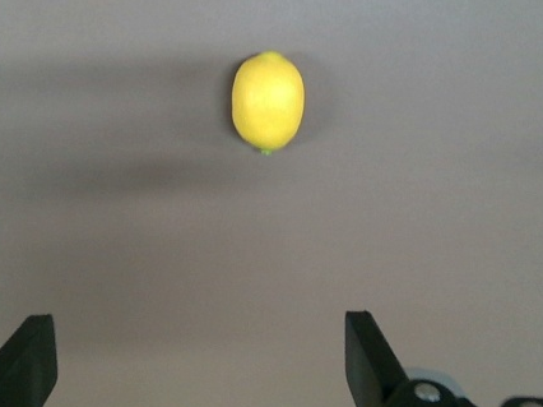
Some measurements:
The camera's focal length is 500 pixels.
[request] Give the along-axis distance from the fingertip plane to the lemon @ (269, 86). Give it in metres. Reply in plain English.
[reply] Depth-wise, along the approach, the lemon @ (269, 86) lies in front of the fingers by 0.255 m.
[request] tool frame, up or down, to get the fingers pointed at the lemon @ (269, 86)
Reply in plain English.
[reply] In the gripper frame, pointing straight at the lemon @ (269, 86) requires the gripper to move up.
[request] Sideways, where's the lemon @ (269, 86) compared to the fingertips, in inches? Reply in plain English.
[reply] The lateral offset of the lemon @ (269, 86) from the gripper fingertips is 1.7 in to the right.
